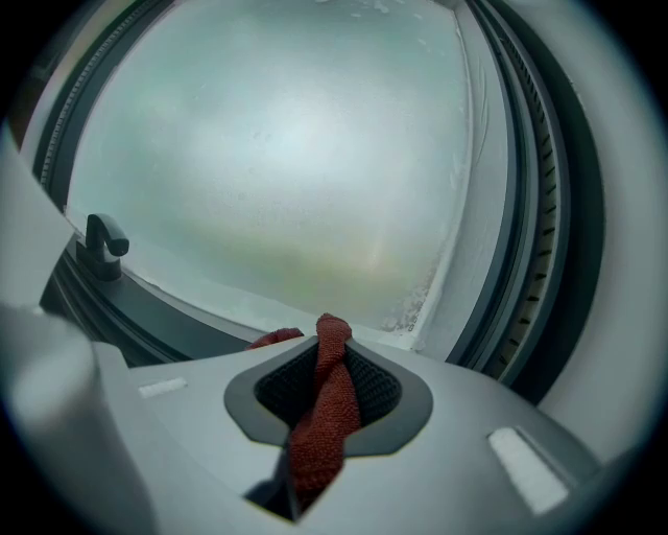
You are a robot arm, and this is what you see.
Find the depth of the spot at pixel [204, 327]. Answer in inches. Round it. Close to 4 inches.
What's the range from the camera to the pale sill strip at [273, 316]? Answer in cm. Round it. The camera is 13 centimetres from the pale sill strip at [273, 316].
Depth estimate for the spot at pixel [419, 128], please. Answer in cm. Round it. It's 11 centimetres away.
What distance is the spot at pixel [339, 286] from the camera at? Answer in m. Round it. Looks like 0.13 metres.
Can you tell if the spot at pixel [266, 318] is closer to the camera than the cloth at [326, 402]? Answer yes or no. no
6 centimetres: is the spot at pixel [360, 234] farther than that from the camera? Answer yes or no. yes
